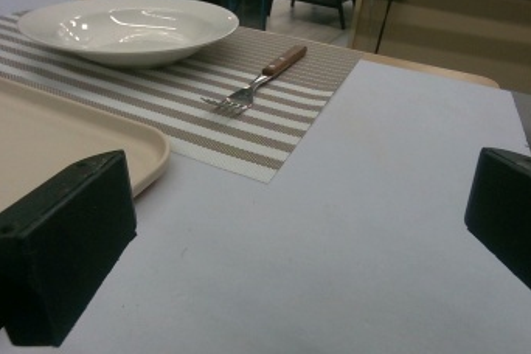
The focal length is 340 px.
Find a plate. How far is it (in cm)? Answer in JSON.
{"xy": [140, 31], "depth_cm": 40.5}
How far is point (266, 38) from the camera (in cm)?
45.6
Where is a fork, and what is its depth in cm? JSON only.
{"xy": [238, 101], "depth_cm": 29.6}
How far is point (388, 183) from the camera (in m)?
0.22
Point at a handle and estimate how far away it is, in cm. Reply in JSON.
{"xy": [289, 58], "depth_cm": 36.8}
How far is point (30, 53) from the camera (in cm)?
34.8
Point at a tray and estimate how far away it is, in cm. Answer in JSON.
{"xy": [20, 132], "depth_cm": 22.9}
